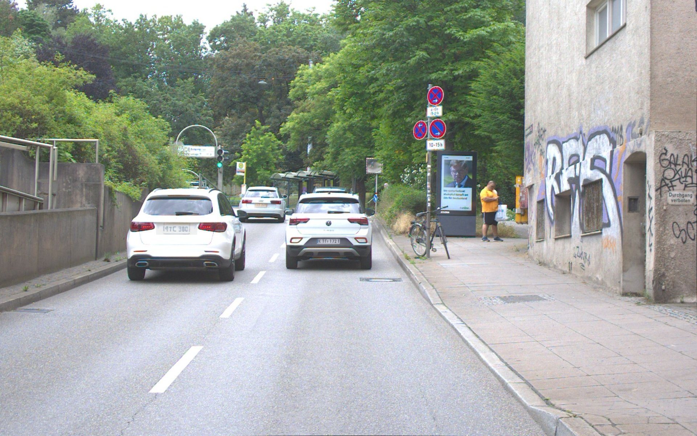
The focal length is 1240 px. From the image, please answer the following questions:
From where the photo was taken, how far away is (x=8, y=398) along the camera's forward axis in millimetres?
9458

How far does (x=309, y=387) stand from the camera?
33.3ft

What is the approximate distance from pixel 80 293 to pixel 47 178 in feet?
22.4

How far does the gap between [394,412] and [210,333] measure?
5.28 metres

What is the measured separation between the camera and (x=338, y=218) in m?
24.4

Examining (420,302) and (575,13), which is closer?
(420,302)

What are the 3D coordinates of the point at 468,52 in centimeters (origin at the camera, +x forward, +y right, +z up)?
(3802, 375, 488)

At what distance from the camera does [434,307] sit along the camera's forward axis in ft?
56.9

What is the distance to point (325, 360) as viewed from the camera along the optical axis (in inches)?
464

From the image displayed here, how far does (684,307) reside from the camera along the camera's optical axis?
15.6 m

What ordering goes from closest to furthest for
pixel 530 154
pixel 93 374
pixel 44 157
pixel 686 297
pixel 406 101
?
1. pixel 93 374
2. pixel 686 297
3. pixel 44 157
4. pixel 530 154
5. pixel 406 101

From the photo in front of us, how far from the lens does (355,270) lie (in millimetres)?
25427

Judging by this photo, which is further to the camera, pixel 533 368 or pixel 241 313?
pixel 241 313

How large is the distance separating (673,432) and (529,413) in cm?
167

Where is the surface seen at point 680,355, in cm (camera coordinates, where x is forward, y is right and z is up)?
(1111, 299, -125)

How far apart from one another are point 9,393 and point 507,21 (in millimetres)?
34478

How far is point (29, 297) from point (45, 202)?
163 inches

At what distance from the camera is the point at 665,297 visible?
51.4 feet

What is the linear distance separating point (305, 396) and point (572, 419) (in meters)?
2.46

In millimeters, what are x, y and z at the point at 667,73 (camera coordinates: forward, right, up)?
(16092, 4152, 1799)

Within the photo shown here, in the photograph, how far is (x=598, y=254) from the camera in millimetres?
19630

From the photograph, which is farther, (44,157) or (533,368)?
(44,157)

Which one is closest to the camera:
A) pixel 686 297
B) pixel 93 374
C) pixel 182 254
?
pixel 93 374
